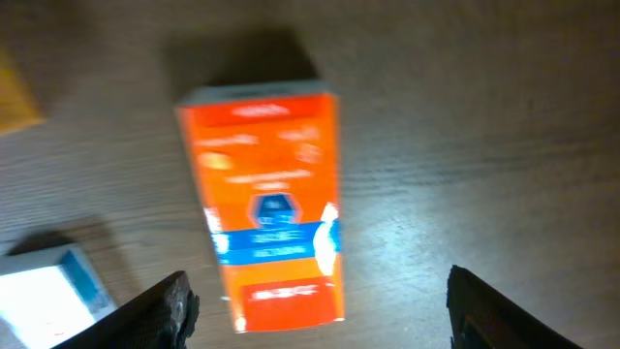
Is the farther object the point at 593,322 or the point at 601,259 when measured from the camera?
the point at 593,322

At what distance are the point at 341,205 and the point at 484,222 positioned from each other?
10.5cm

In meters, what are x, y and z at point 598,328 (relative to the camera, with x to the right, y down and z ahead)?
(0.259, 0.138, 0.278)

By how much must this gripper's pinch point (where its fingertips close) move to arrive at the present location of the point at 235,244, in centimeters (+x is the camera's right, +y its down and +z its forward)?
(-3.7, 0.3, 7.1)

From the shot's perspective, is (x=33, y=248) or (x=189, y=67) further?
(x=33, y=248)

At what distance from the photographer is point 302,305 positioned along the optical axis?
0.19 m

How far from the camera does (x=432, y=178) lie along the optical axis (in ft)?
0.67

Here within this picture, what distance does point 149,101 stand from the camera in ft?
0.56

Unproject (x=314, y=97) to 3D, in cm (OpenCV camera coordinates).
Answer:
(0.3, -3.4, 13.9)

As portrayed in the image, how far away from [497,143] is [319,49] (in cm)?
12.7

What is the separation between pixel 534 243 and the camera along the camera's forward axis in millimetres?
233

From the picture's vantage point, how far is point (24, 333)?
201 millimetres

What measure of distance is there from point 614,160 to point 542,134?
0.06m

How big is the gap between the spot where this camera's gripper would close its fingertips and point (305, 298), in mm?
97

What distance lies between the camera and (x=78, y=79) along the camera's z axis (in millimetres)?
165

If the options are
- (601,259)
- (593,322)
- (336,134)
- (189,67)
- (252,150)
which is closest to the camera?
(252,150)

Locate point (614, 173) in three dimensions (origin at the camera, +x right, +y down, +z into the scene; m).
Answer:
(0.209, 0.000, 0.212)

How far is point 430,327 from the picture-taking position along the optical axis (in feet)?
0.86

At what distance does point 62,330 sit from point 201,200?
12.5cm

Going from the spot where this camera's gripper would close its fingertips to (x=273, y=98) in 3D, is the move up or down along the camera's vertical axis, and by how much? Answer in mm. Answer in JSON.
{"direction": "up", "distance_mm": 68}

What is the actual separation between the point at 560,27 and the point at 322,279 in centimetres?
19.2

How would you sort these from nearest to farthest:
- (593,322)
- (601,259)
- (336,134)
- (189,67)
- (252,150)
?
(252,150) < (189,67) < (336,134) < (601,259) < (593,322)

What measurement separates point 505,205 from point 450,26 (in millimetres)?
127

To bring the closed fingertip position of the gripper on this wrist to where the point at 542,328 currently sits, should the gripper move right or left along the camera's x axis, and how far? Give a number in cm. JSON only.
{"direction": "right", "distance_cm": 4.6}

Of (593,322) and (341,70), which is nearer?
(341,70)

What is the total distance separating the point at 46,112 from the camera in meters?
0.17

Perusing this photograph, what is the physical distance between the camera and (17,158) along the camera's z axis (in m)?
0.18
